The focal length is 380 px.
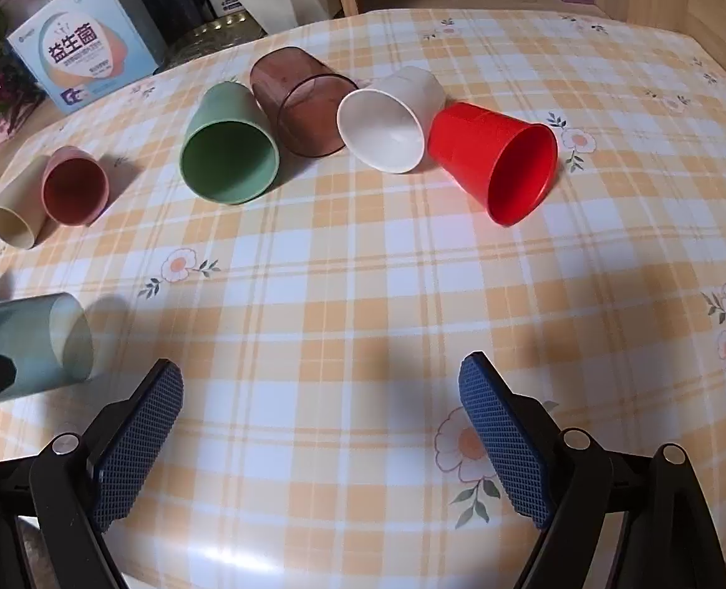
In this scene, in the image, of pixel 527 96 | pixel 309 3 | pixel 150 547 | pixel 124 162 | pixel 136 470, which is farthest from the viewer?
pixel 309 3

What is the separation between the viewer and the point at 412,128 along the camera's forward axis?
0.258 metres

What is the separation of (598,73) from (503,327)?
0.999ft

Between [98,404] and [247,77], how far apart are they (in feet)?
1.230

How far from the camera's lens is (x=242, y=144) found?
0.290 metres

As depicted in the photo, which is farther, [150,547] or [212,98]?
[212,98]

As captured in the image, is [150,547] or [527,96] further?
[527,96]

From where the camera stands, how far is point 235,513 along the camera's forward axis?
175 millimetres

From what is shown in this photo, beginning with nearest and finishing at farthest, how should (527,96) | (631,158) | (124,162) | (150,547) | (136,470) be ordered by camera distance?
(136,470) < (150,547) < (631,158) < (527,96) < (124,162)

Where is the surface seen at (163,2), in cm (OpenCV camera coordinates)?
(-36.4, -55.2, 50.1)

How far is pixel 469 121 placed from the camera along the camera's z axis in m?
0.204

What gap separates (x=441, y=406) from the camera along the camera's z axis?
0.188 meters

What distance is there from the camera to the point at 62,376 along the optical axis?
18.7cm

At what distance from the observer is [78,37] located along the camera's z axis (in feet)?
1.376

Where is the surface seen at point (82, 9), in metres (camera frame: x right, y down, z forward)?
(-0.455, -0.471, 0.376)

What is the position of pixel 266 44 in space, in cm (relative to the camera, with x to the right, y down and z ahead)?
(-12.0, -32.7, 41.6)

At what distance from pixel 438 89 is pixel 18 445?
43.9 centimetres

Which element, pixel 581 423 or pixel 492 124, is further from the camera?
pixel 492 124

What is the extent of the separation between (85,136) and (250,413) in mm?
492

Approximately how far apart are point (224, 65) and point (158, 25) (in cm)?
32.8

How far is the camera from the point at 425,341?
0.675 feet

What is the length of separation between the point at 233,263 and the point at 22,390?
170 millimetres

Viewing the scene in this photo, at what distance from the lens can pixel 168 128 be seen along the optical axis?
36.1 centimetres
